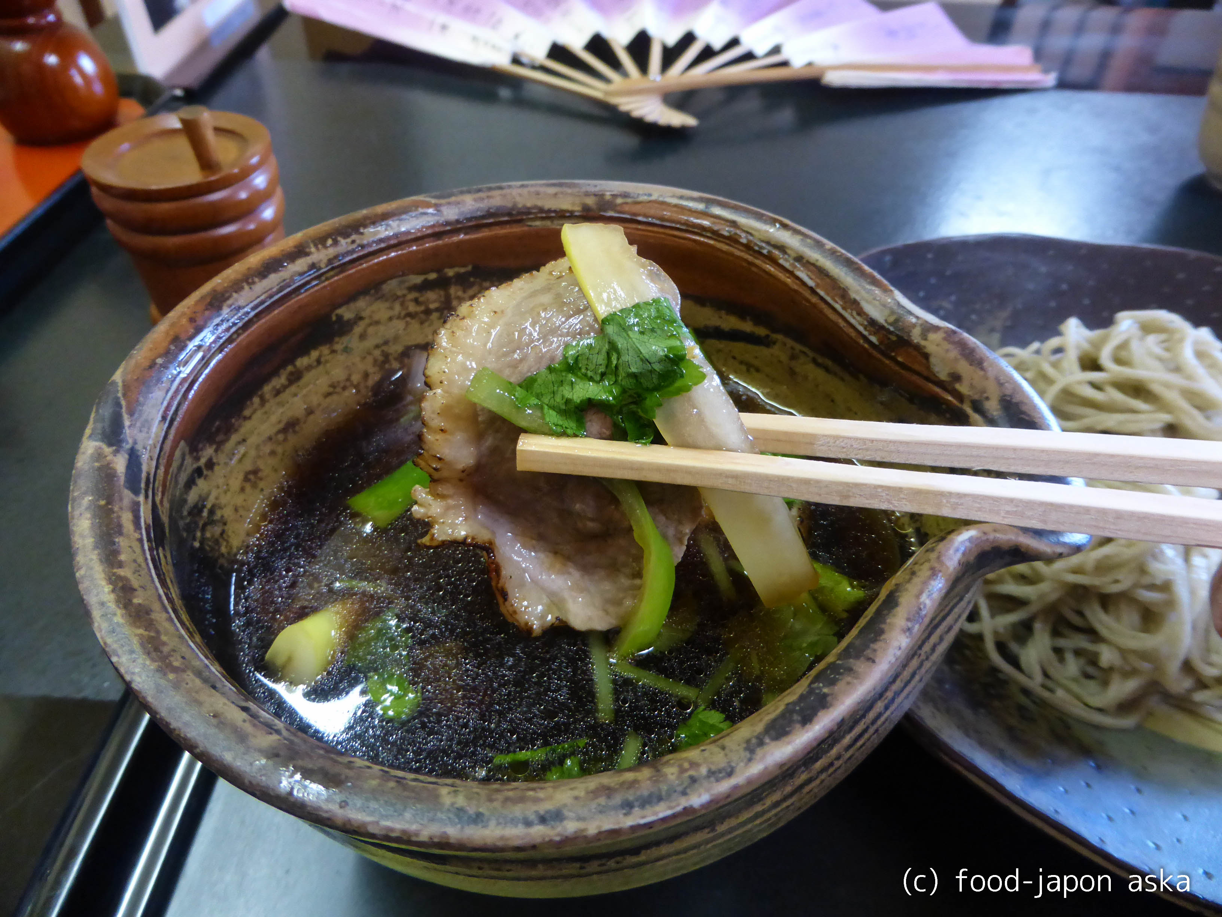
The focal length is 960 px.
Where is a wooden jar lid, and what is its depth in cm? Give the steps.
Position in the image: (174, 158)
Endpoints: (81, 168), (269, 146)
Apparent size = sqrt((269 - 81)**2 + (168 - 146)**2) = 189 px
Actual size ~ 5.4 cm
Depth = focal length * actual size / apparent size = 960 * 5.4 / 189 = 27.4 cm
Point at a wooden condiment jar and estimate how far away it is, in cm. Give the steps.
Position in the image: (186, 196)
Endpoints: (96, 200), (279, 188)
Apparent size = sqrt((279 - 96)**2 + (200 - 188)**2) = 183 px
Actual size ~ 5.2 cm
Depth = focal length * actual size / apparent size = 960 * 5.2 / 183 = 27.3 cm
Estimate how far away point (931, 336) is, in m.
0.182
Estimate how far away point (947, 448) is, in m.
0.166
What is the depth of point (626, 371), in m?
0.172
